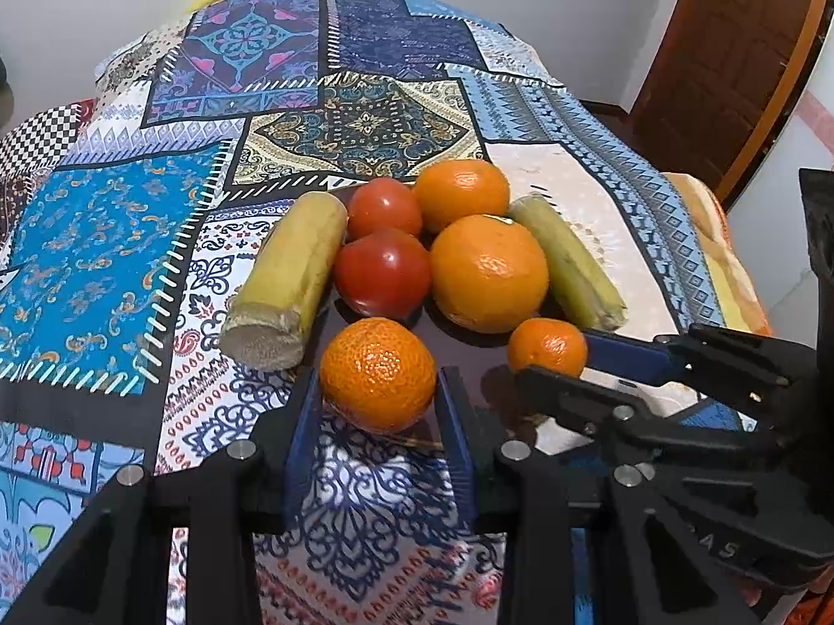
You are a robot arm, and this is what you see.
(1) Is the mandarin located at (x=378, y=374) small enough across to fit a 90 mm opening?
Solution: Yes
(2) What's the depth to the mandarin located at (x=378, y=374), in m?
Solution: Depth: 0.107 m.
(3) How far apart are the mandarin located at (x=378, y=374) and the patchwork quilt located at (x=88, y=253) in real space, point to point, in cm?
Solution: ~24.2 cm
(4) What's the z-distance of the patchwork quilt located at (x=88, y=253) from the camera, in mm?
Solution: I'd estimate 216 mm.
